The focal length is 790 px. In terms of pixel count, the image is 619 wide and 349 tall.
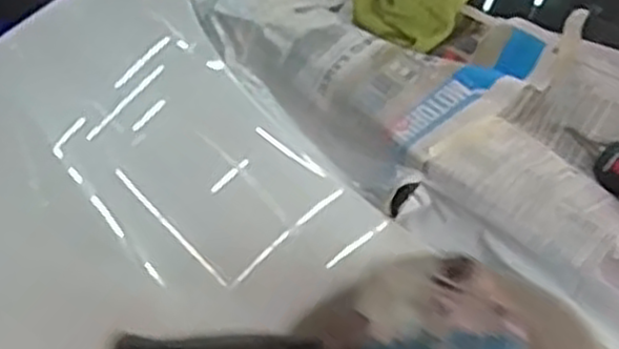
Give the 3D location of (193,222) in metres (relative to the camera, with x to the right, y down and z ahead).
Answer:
(-0.329, 0.142, 2.345)

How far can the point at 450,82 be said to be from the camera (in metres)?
0.73

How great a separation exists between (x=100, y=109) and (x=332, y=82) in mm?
1421

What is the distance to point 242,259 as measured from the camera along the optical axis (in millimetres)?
2343

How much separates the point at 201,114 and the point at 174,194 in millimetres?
243

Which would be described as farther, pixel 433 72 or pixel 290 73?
pixel 290 73

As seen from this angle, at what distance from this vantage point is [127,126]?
2168mm

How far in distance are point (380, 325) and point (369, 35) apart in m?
0.49

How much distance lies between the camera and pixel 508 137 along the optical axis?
65.9 centimetres

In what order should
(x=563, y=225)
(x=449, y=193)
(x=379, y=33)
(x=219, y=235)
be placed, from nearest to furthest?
(x=563, y=225)
(x=449, y=193)
(x=379, y=33)
(x=219, y=235)

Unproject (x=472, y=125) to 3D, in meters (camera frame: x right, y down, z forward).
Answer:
(0.141, -0.043, 0.681)

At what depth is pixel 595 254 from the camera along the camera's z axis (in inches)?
21.61

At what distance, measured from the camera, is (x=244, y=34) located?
0.98 m

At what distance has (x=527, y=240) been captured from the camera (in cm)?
58.8

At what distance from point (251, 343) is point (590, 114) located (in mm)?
383

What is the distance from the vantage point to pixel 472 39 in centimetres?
77.3

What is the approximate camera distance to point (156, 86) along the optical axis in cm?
217.4

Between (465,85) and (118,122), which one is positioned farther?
(118,122)

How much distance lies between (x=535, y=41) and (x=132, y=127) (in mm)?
1598

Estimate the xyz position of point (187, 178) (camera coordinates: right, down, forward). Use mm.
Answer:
(-339, 15, 2316)

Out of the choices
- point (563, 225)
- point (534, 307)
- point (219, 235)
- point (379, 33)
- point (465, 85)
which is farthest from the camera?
point (219, 235)

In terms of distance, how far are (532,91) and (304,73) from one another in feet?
0.81

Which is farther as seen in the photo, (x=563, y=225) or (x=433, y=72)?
(x=433, y=72)
